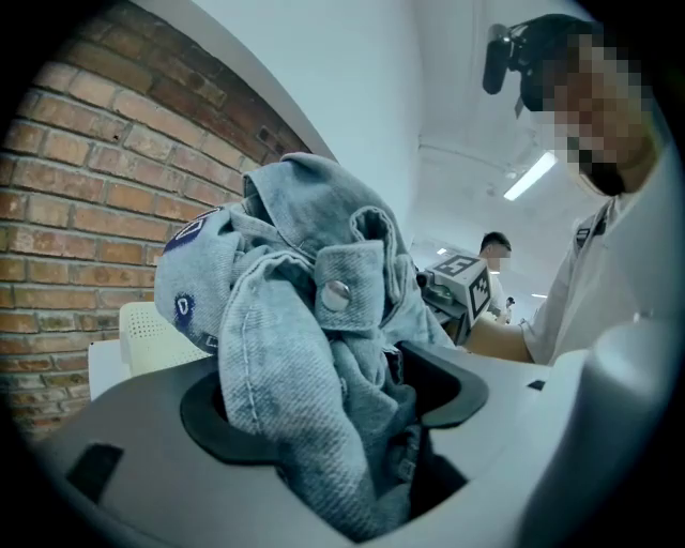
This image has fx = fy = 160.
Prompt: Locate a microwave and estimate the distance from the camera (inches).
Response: not in the image

Prompt: Which is nearer to us in this shot, the spot at <338, 142> or the spot at <243, 320>?
Response: spot at <243, 320>

Prompt: Based on this photo, what's the distance between the light denim jacket at <289, 320> and the spot at <253, 320>, in inches? Just the number.
Response: 0.6

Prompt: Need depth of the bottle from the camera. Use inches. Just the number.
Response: no bottle in view

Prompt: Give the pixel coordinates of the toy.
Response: not in view

Prompt: Is a metal snap button visible?
Response: yes

